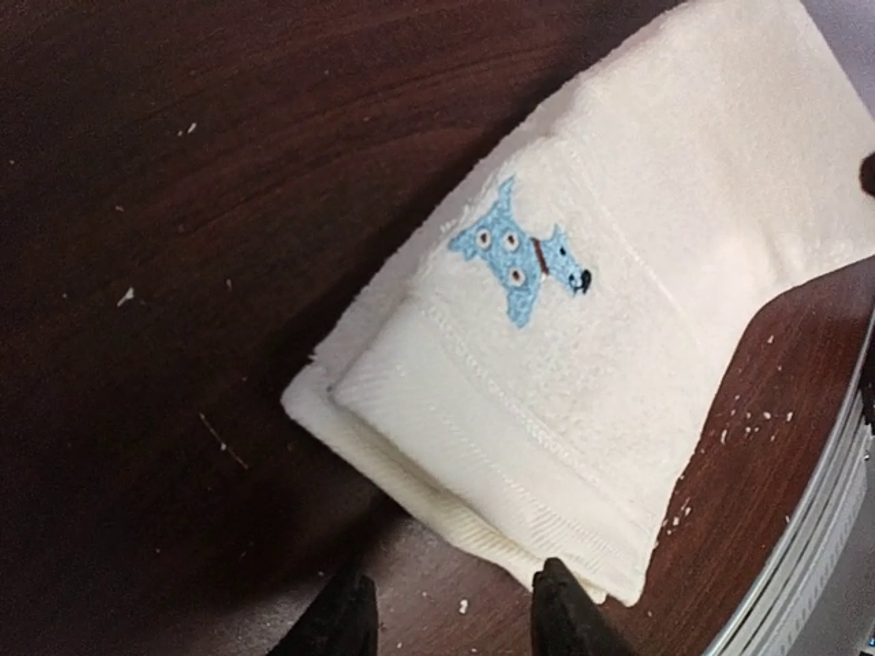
- Is the miss distance between the gripper's straight path and the towel seen at (517, 379) greater than 14 millimeters?
- Yes.
- which direction should the gripper slide sideways so it gets farther from the stitched blue dog seen at (517, 258)?
- Left.
- fingertips past the towel seen at (517, 379) after moving the gripper 68 millimeters forward?
- Yes.
- Against the towel seen at (517, 379), is the stitched blue dog seen at (517, 258) down or up in the picture?
- Up.
- Is 80 millimeters forward too far, in the sense that the gripper's fingertips would go past the stitched blue dog seen at (517, 258)?
- Yes.
